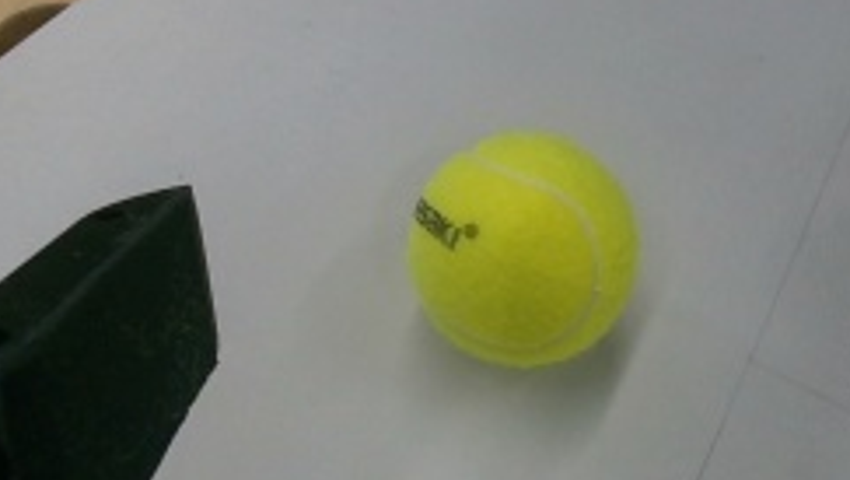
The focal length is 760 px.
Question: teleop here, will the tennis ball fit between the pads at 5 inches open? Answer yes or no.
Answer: Yes.

